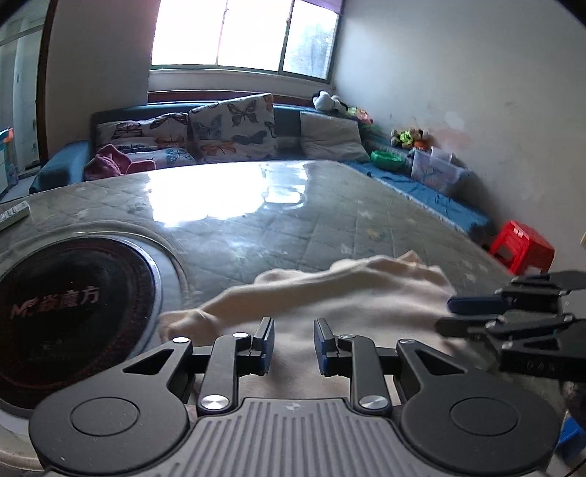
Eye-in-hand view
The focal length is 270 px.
Quick one: depth of the quilted table seen at (x=293, y=228)?
35.0 centimetres

From the camera's viewpoint, is the cream garment seen at (x=330, y=294) closer in than pixel (x=130, y=162)?
yes

Estimate the true distance between pixel (x=236, y=178) and the cream garment seen at (x=330, y=294).
34.3 centimetres

need distance pixel (x=464, y=108) to the quilted table seen at (x=293, y=228)
216.7 centimetres

Estimate the distance between the camera and pixel (x=112, y=130).
123.7 centimetres

How far back from the lens is pixel (x=171, y=366)?
7.3 centimetres

Depth of pixel (x=420, y=369) from the viewer?
7.3 centimetres

